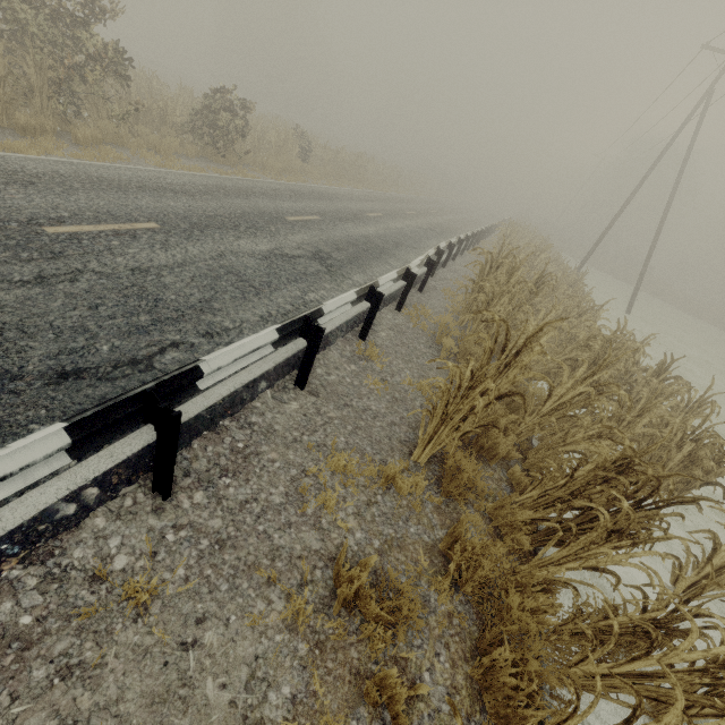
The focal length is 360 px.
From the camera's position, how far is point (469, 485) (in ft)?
12.1

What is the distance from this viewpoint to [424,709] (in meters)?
2.35

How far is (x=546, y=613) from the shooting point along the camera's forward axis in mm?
3047

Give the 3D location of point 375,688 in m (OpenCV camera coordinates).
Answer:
(0.08, 1.96, 2.18)

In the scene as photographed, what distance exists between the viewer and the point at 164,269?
17.3 feet

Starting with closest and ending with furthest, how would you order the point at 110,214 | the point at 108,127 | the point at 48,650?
the point at 48,650 → the point at 110,214 → the point at 108,127

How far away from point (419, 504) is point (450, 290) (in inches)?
319

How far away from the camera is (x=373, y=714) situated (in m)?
2.24

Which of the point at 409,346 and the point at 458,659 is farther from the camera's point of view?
the point at 409,346

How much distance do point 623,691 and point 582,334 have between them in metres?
6.04

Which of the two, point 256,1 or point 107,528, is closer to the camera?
point 107,528

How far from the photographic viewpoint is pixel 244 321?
5.01 meters

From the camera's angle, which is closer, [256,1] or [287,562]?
[287,562]

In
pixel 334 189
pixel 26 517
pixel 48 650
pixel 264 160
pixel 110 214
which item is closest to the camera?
pixel 48 650

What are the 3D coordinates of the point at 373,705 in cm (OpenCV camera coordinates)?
(7, 213, 225)

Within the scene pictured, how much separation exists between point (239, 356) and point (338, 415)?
1.59 m

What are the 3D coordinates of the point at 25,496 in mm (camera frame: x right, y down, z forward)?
(-2213, 882, 2381)

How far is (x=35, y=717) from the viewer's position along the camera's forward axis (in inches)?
69.8

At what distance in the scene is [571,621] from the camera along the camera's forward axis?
10.8 ft
